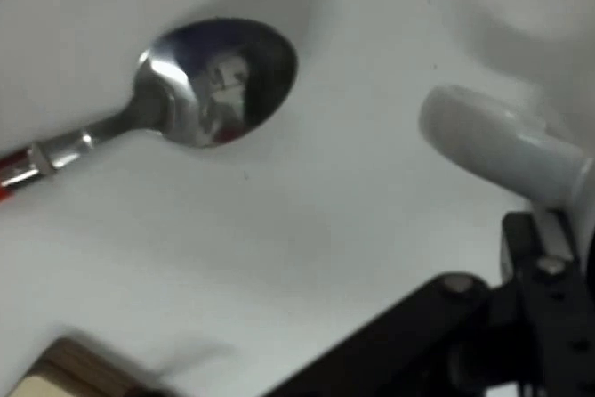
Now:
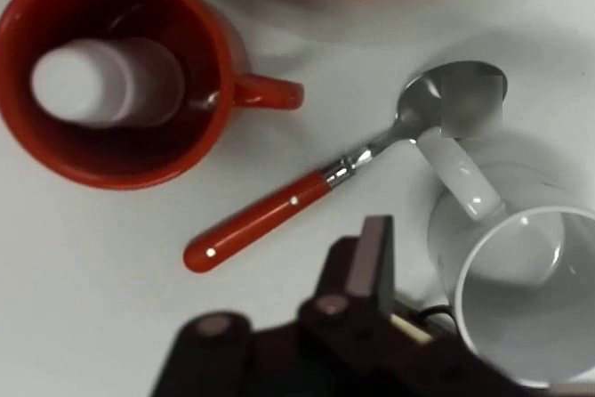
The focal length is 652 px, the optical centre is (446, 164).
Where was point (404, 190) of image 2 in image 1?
[143, 206]
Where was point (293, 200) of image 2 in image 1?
out of view
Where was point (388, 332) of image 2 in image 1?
on the gripper
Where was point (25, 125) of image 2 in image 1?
out of view
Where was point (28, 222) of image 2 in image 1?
out of view
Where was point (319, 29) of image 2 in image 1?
out of view
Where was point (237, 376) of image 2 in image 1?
on the gripper
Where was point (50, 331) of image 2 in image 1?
out of view
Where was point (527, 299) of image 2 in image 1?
hidden
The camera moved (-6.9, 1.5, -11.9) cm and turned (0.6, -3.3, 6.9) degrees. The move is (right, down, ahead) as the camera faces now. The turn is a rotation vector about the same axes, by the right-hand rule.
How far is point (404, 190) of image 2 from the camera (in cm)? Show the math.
Match in image 1: (143, 206)
Lens distortion: small
Corrected for the turn = (143, 206) rotated by (-0.6, 3.3, -6.9) degrees = (195, 245)
Disparity in x = 195 - 404 = -209 px
Pixels from centre = 195 - 446 = -251 px
Depth = (focal length * move right - pixels from centre * move ahead) / disparity = (652 * (-6.9) - (-251) * (-11.9)) / (-209) = (-4498.8 - 2986.9) / (-209) = -7485.7 / (-209) = 35.8 cm
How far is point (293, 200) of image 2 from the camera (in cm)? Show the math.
Match in image 1: out of view, so can't triangulate
Depth by eye ≈ 33.9 cm
